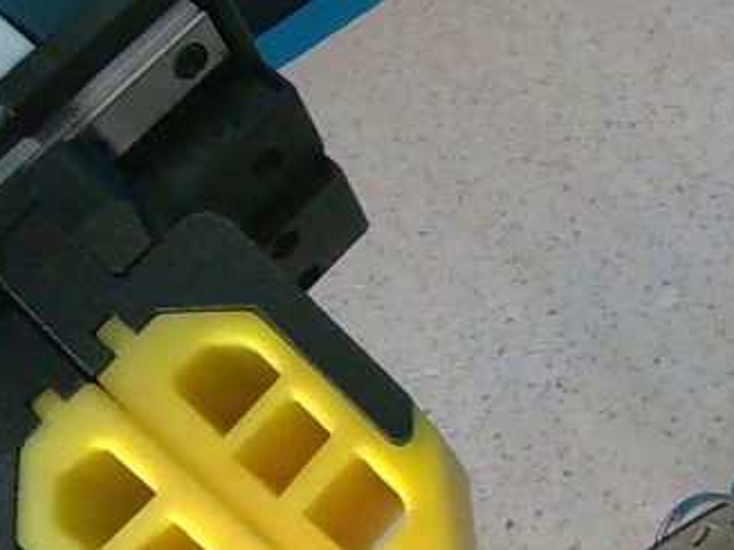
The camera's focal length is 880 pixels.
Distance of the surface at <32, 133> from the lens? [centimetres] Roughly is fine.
It's 13cm away.
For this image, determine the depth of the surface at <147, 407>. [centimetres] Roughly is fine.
Approximately 11cm.
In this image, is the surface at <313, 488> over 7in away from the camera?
no
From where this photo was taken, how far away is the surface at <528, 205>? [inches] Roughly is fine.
16in, roughly.
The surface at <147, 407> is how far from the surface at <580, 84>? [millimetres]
About 391mm apart.
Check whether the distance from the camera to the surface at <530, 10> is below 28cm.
no
